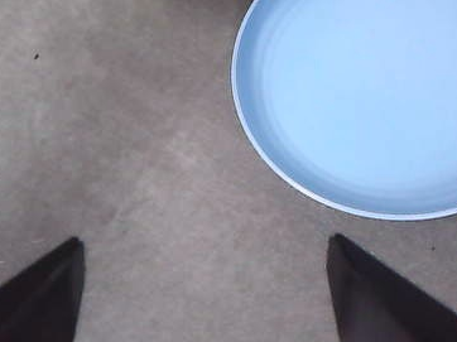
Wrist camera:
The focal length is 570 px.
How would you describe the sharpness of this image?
Rather soft and slightly blurry

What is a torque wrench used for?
A torque wrench is used to tighten a nut or bolt to a specific torque.

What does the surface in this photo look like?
A plain, mottled grey-brown surface

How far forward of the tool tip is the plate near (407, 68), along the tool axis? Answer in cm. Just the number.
24.7

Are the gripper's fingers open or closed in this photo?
Open, spread wide apart

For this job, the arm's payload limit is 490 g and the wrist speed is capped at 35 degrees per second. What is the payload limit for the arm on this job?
The arm's payload limit for this job is 490 g.

